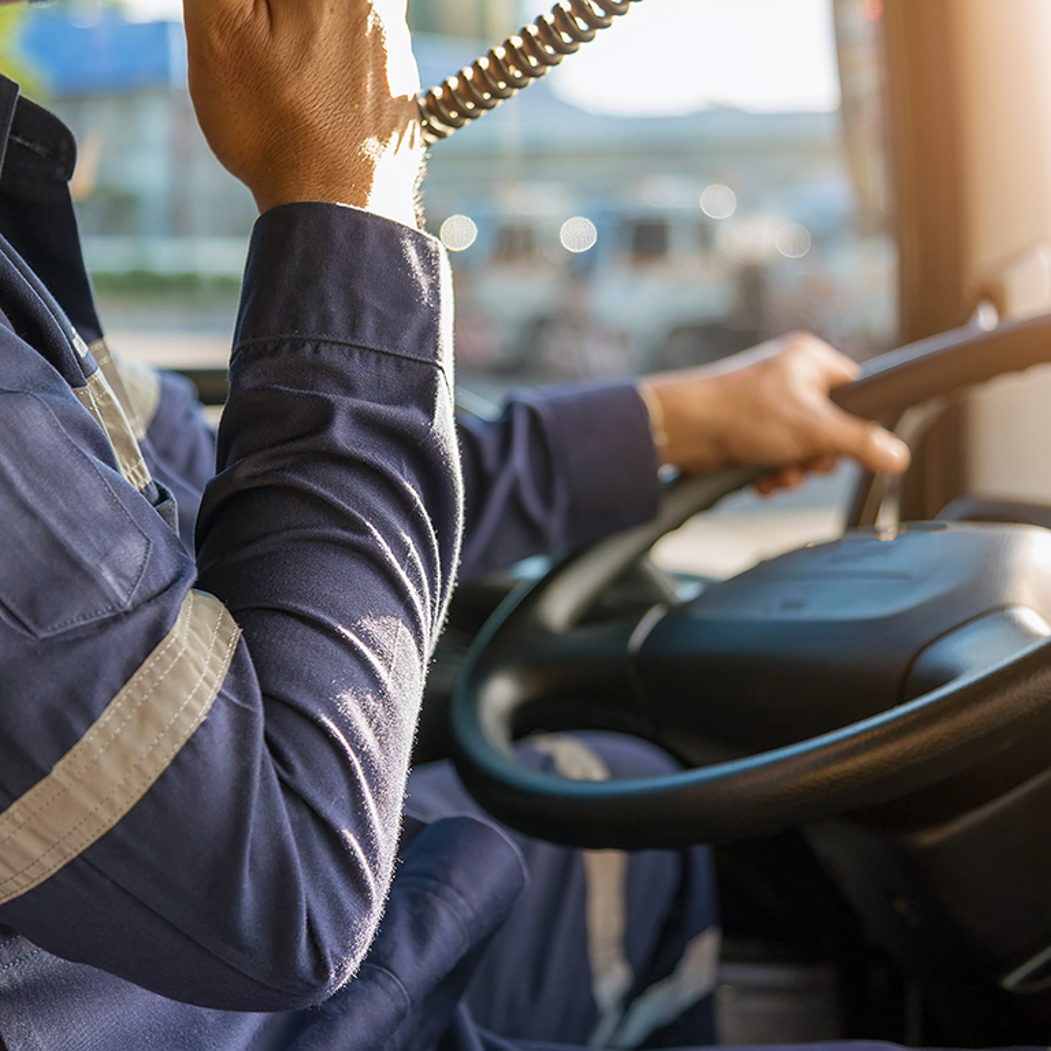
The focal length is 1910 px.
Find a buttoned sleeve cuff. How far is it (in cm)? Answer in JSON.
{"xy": [335, 301], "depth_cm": 101.5}
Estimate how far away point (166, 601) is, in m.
0.936
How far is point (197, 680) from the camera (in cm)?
93.1
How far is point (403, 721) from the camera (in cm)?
99.0
